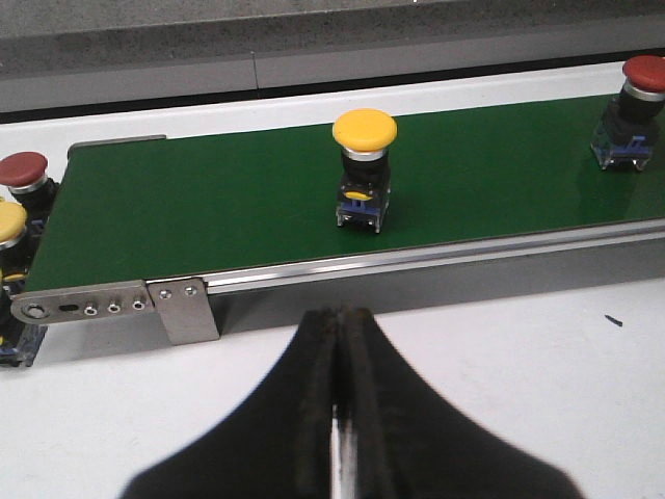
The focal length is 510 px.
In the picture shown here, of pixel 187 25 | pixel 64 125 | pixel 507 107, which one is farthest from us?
pixel 64 125

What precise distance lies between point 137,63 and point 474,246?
1.325 ft

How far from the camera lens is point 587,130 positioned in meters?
0.412

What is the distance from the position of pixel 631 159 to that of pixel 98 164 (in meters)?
0.397

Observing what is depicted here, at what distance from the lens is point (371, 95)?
23.09 inches

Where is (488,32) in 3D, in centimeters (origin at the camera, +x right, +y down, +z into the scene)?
(17.3, -21.5, 57.0)

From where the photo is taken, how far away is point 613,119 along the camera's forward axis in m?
0.360

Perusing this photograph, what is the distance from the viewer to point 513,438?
1.035ft

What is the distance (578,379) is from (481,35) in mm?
391

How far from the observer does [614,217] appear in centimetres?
34.4

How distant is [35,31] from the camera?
500 mm

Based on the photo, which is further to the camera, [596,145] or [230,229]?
[596,145]

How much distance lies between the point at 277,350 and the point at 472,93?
382 millimetres

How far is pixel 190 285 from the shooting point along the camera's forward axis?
322 millimetres

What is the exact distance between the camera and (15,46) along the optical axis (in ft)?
1.644

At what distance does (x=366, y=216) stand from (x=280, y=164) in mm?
101

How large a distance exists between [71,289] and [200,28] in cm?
31.5

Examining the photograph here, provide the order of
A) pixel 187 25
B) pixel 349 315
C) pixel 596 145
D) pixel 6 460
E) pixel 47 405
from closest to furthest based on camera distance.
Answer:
pixel 349 315, pixel 6 460, pixel 47 405, pixel 596 145, pixel 187 25

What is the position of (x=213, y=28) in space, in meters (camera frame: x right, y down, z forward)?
(-0.121, -0.200, 0.519)

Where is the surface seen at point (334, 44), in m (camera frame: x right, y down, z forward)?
(0.001, -0.198, 0.555)

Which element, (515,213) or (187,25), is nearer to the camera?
(515,213)

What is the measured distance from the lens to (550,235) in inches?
13.38

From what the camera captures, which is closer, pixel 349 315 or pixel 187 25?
pixel 349 315
